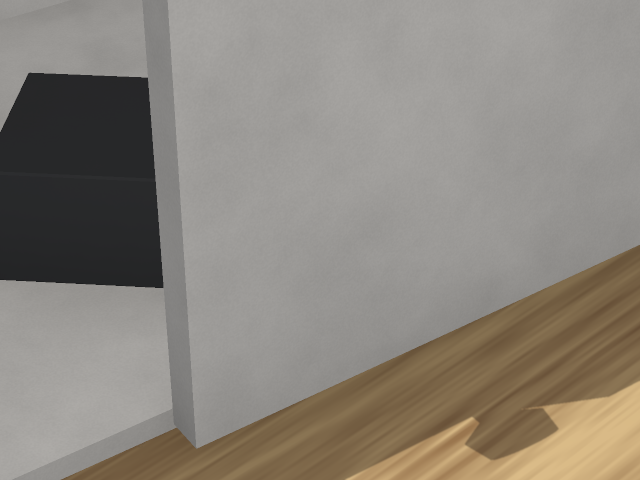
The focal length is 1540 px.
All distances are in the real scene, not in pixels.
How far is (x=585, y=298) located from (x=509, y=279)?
0.110 feet

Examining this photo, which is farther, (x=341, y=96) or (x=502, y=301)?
(x=502, y=301)

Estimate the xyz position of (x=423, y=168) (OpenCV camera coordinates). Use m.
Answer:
(0.033, -0.022, 0.485)

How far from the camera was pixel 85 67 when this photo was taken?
2.214 ft

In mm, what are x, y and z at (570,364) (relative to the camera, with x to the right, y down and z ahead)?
(85, 42, 525)

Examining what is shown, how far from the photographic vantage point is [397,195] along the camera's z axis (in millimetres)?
484

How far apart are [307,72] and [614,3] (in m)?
0.121

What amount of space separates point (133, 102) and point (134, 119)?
12 mm

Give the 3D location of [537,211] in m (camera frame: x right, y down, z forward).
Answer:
(0.075, -0.010, 0.530)

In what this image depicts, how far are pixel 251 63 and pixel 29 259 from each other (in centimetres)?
15.6

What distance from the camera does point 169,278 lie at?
458mm

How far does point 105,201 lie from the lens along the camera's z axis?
1.721 ft

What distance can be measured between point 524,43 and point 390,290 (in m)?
0.091

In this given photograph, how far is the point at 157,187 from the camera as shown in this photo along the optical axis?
44.2 centimetres

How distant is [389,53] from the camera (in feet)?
1.481

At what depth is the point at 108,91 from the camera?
1.857ft

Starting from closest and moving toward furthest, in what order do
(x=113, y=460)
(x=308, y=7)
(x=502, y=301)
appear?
1. (x=308, y=7)
2. (x=113, y=460)
3. (x=502, y=301)

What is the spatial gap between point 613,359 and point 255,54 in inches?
7.19

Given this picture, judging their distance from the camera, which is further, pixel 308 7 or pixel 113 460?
pixel 113 460

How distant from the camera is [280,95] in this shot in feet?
1.426

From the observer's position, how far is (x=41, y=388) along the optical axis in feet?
1.646

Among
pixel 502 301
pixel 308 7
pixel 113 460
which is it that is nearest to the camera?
pixel 308 7

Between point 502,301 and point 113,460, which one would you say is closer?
point 113,460
